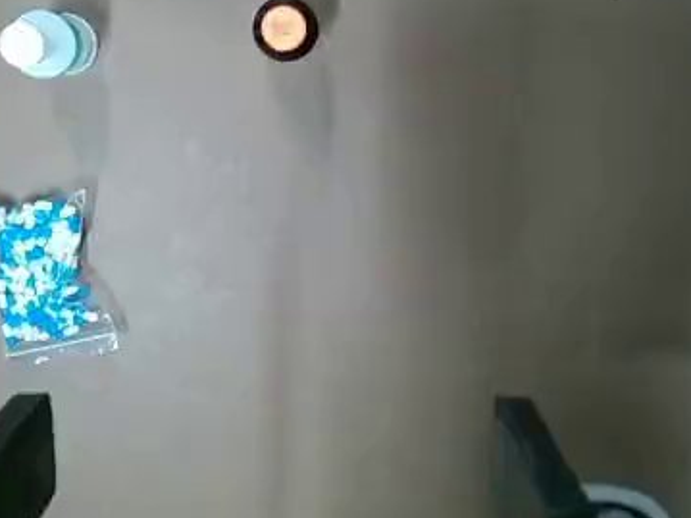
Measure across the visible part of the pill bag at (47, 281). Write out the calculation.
Physical size: about 12.9 cm
Edges: (30, 200), (63, 353)
Apparent size = sqrt((63 - 30)^2 + (353 - 200)^2) = 157 px
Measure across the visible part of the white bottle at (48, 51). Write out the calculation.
Physical size: about 4.4 cm
Edges: (48, 12), (48, 77)
Apparent size = 77 - 12 = 65 px
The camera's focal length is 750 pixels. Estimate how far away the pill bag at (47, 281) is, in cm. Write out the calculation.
Distance = focal length * physical size / apparent size = 750 * 12.9 / 157 = 61.6 cm
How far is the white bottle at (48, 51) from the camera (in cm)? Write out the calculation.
Distance = focal length * physical size / apparent size = 750 * 4.4 / 65 = 50.8 cm
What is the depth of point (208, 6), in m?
0.570
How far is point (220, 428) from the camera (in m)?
0.624
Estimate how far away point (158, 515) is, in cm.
63.6
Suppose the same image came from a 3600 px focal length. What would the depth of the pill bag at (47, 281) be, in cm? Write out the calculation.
Distance = focal length * physical size / apparent size = 3600 * 12.9 / 157 = 295.8 cm
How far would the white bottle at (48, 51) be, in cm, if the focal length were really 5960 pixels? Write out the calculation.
Distance = focal length * physical size / apparent size = 5960 * 4.4 / 65 = 403.4 cm
